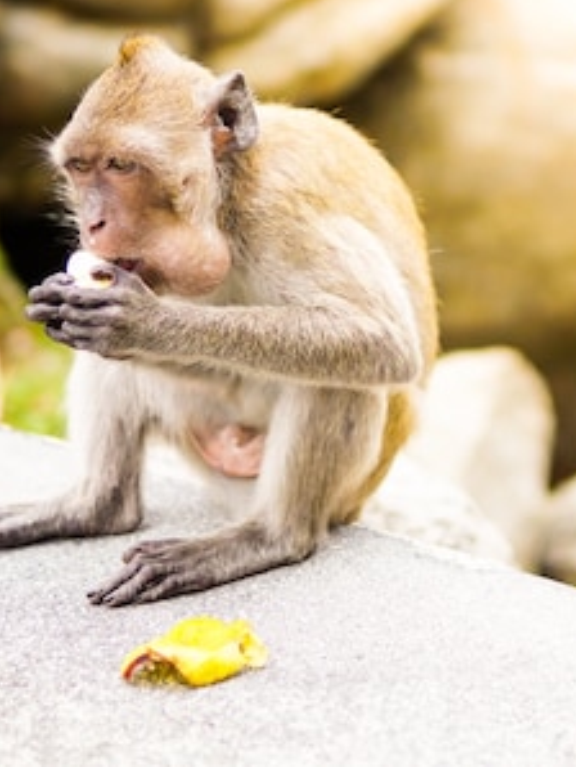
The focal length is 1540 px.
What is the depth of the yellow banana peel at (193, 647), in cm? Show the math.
Edges: (125, 658), (266, 658)
Actual size ≈ 28.7 cm
Size in the image = 266 − 125 = 141 px
Depth = focal length × actual size ÷ size in the image = 1540 × 28.7 ÷ 141 = 313.5 cm
